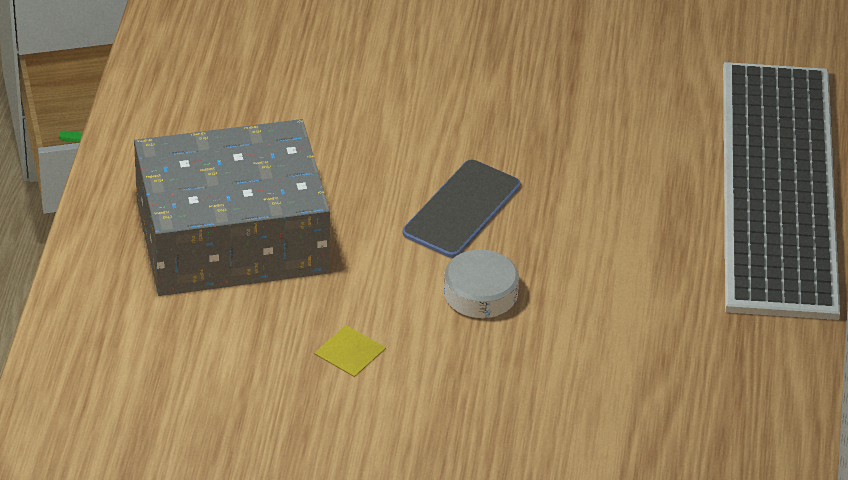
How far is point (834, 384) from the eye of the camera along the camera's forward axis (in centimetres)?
339.7

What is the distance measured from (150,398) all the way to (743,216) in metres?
0.740

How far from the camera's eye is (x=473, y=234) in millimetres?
3548

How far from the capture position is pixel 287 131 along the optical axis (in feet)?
11.588

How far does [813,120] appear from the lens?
3.699 meters

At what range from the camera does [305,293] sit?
11.413 ft

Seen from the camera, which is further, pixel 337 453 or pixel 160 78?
pixel 160 78

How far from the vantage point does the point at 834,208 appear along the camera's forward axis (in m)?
3.591

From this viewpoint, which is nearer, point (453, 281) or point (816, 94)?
point (453, 281)

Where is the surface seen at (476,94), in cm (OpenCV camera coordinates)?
(6.5, -17.9, 374.2)

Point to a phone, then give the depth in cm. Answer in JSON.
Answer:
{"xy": [461, 208], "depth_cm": 357.9}

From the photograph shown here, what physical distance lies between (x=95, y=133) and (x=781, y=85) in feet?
2.765

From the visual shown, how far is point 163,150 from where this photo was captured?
11.488ft

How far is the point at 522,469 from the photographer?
3290 millimetres

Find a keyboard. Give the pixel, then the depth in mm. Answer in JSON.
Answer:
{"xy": [779, 192], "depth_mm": 3607}

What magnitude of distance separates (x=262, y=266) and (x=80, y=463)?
1.120ft

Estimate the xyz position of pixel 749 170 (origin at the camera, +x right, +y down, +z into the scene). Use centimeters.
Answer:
(38.9, -8.3, 362.9)

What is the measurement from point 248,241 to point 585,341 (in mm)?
398

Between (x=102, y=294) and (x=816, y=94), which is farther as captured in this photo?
(x=816, y=94)
